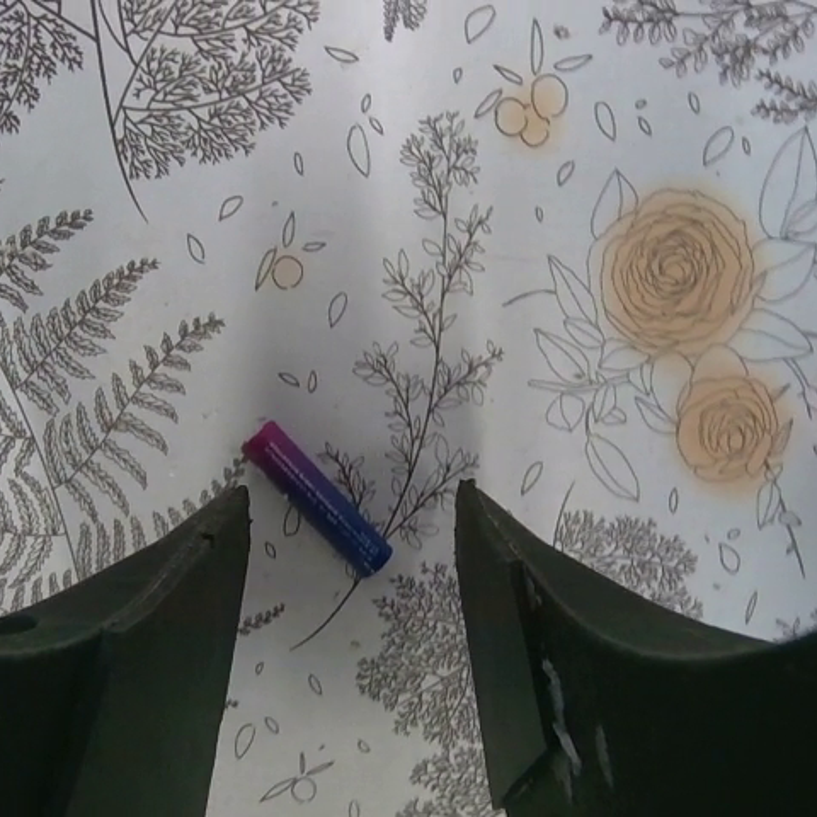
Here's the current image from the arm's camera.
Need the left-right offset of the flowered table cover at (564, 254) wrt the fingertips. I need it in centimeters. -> 5.0 right
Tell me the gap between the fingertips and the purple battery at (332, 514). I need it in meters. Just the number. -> 0.007
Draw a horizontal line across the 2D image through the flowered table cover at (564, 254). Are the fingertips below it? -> yes
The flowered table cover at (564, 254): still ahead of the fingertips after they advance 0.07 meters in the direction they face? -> no
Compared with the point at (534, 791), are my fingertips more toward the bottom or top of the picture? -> top
